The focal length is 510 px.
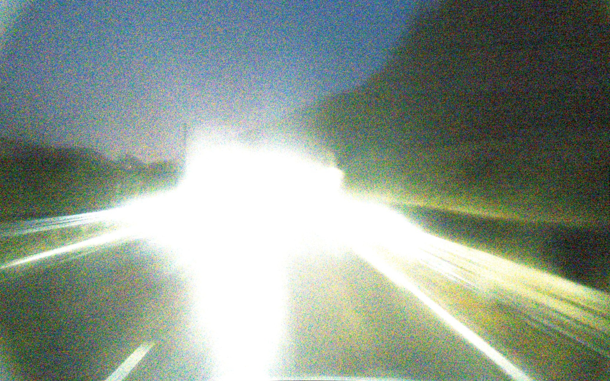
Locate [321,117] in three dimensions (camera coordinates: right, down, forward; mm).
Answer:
(881, -5163, 39825)

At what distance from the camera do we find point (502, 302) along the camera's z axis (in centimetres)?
647

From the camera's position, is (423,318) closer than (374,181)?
Yes

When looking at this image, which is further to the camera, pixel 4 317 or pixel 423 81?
pixel 423 81

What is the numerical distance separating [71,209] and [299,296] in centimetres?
1157

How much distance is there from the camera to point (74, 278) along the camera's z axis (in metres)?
8.73

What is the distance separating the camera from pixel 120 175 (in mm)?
21768

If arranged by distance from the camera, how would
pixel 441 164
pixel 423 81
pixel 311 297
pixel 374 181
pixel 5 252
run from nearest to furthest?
pixel 311 297
pixel 5 252
pixel 441 164
pixel 374 181
pixel 423 81

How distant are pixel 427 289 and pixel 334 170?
32.2 m

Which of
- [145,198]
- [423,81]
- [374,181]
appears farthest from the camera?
[423,81]

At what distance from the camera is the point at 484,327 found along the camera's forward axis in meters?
5.79

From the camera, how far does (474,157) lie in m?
23.3

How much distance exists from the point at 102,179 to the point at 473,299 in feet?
53.3

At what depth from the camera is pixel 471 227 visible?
1321cm

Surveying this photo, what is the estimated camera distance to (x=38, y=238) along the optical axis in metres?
13.8

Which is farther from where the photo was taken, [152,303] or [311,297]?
[311,297]

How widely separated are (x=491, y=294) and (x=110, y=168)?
17.7 m

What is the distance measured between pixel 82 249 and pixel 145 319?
7.78 metres

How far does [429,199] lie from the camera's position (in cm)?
2108

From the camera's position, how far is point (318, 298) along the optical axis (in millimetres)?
7302

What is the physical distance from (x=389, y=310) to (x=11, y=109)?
14.1 metres

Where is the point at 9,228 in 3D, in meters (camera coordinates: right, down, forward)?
(-7.49, 0.98, 12.78)

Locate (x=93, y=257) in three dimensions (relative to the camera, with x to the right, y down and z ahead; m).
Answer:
(-4.90, 1.51, 11.63)
